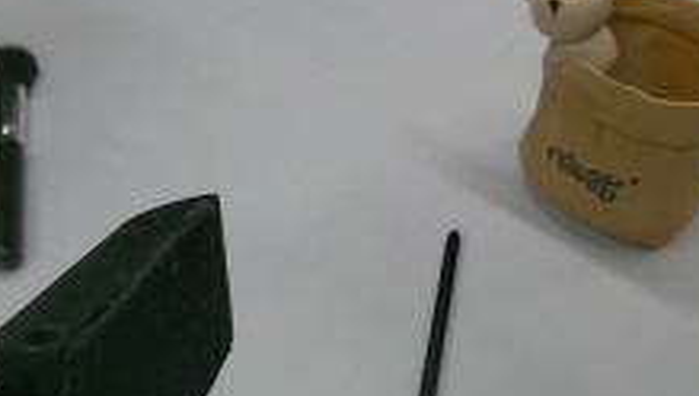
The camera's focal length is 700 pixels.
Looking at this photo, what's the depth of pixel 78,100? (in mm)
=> 379 millimetres.
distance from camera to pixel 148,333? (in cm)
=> 8.0 centimetres.
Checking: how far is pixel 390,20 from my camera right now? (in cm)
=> 40.0 centimetres.
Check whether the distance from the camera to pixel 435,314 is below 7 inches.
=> No.
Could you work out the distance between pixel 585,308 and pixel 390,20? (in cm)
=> 21.5 centimetres.
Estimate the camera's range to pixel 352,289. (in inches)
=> 10.8 inches.
